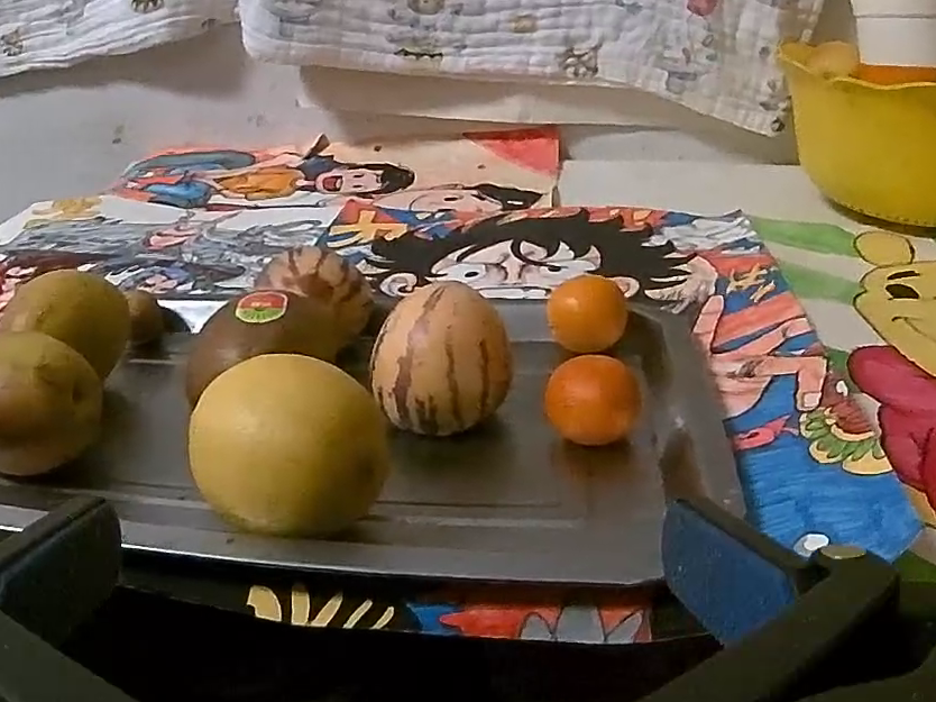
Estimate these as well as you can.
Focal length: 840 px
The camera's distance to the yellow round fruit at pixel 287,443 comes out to 224 millimetres.
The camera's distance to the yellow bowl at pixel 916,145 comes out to 427 millimetres.
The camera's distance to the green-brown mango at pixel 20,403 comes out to 264 millimetres.
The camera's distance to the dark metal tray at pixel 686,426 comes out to 271 millimetres.
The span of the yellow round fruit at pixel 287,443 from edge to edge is 59 millimetres.
